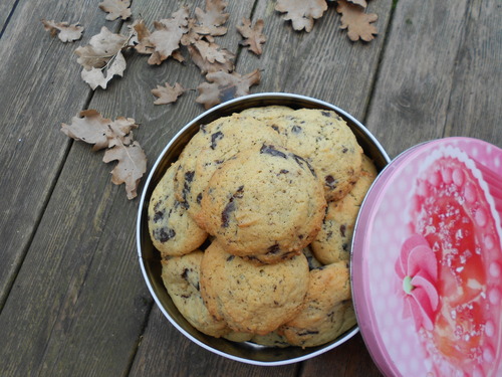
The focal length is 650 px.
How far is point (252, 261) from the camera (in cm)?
42.3
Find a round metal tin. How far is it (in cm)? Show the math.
Position in the image: (153, 255)
Endpoints: (207, 348), (265, 95)
Apparent span = sqrt((265 - 207)**2 + (348 - 95)**2) = 260 px
Physical span ~ 19.0 cm
Depth = focal length * physical span / apparent span = 650 * 19.0 / 260 = 47.5 cm
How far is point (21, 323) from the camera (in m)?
0.535
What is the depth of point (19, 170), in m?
0.563
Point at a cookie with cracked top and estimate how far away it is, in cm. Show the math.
Position in the image: (263, 204)
Endpoints: (201, 214), (323, 195)
Apparent span = sqrt((323 - 201)**2 + (214 - 195)**2) = 123 px
Physical span ~ 7.8 cm
Depth = focal length * physical span / apparent span = 650 * 7.8 / 123 = 41.2 cm
